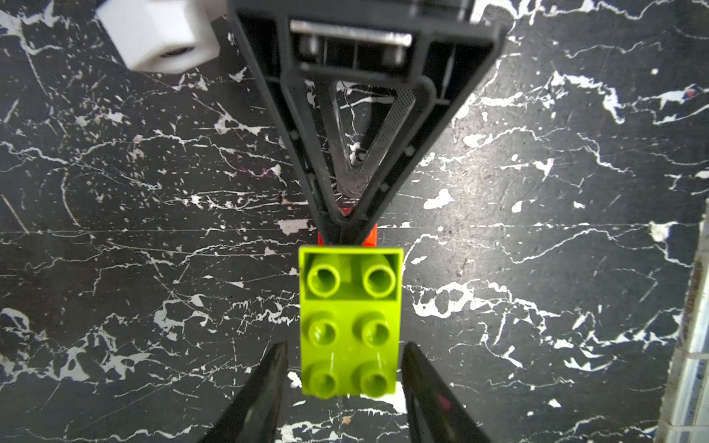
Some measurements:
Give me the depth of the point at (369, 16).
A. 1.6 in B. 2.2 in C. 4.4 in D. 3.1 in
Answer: B.
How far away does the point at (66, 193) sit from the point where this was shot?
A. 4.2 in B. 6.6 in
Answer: B.
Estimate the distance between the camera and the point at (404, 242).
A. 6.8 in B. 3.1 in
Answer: A.
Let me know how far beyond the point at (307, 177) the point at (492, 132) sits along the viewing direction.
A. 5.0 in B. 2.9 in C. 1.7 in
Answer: B.
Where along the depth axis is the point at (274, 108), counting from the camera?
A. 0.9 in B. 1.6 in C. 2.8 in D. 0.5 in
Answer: C.
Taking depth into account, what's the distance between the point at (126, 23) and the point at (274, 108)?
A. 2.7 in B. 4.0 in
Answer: A.
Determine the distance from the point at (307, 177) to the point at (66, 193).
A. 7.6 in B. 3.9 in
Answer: A.
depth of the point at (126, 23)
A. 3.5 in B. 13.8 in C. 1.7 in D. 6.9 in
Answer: A.
